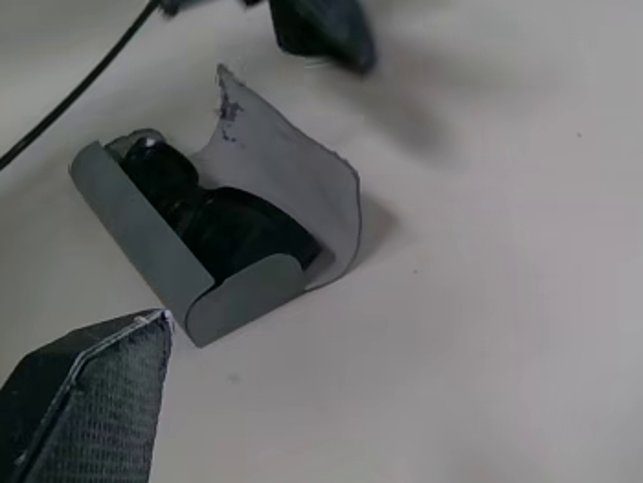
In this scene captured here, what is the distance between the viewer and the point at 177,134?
45.2 cm

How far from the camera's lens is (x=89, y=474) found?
0.071 m

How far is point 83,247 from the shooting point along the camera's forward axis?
1.265ft

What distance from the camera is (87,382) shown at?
7.4cm

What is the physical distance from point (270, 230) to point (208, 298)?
0.045 metres

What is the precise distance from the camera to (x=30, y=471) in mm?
62

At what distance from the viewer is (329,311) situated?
1.064ft

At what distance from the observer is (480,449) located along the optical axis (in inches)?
10.09

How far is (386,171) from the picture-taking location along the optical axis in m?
0.401

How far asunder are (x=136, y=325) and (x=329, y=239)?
264mm

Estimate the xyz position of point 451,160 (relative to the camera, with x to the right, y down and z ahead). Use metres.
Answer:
(0.072, -0.044, 0.402)

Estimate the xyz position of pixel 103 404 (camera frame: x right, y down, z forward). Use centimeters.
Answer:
(-2.3, 1.7, 7.6)

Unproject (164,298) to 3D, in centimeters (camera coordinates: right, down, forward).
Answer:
(-6.8, 2.5, 32.0)

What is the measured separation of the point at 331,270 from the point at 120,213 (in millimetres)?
107

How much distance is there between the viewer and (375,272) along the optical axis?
34.1 centimetres

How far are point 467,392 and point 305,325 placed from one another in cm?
7.9
